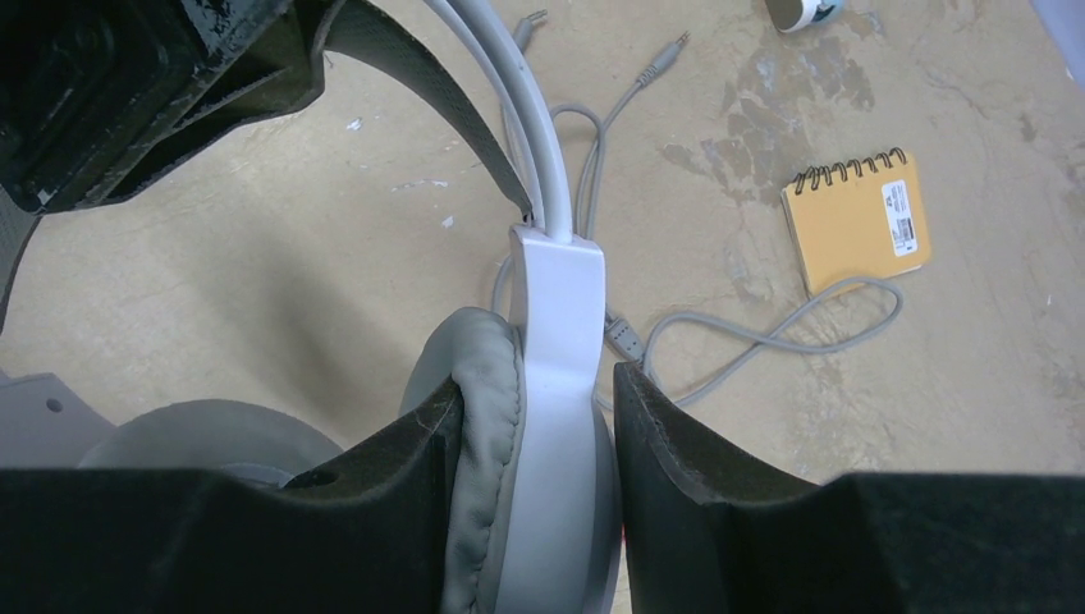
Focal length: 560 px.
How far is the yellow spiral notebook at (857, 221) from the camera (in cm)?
38.0
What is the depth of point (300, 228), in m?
0.293
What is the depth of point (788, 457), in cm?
36.9
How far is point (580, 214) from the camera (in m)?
0.333
